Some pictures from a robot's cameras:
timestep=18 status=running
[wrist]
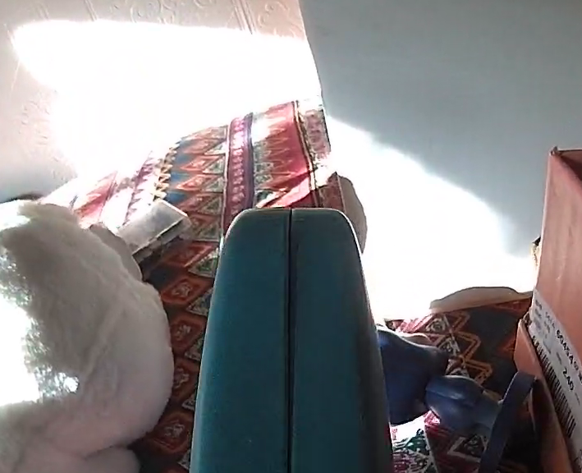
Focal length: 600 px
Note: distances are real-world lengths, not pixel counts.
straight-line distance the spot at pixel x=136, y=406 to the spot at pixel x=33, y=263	3.7 inches.
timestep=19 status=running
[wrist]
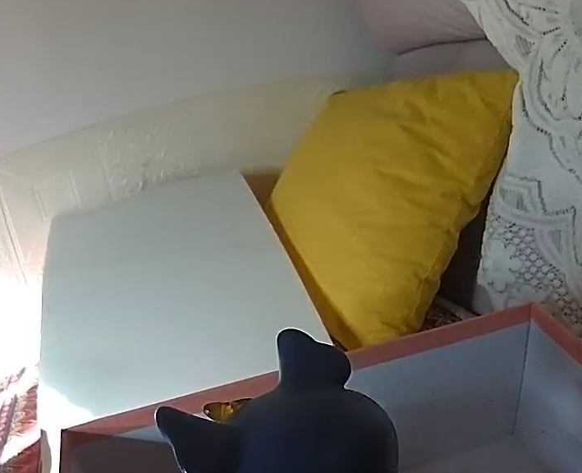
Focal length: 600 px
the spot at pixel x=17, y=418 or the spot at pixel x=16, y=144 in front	The spot at pixel x=17, y=418.
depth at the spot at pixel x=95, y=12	26.3 inches.
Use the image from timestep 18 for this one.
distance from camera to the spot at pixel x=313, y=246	3.8 inches.
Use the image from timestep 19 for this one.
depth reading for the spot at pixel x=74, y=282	22.9 inches.
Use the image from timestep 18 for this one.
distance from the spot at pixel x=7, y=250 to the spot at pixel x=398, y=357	8.1 inches.
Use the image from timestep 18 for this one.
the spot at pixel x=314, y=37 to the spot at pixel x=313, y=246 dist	15.7 inches.
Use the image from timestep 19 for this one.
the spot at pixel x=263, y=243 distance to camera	24.1 inches.
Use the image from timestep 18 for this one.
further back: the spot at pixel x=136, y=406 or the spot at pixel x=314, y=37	The spot at pixel x=314, y=37.
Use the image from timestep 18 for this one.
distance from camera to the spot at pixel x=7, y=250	9.2 inches.
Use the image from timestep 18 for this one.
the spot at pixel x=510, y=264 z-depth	11.6 inches.
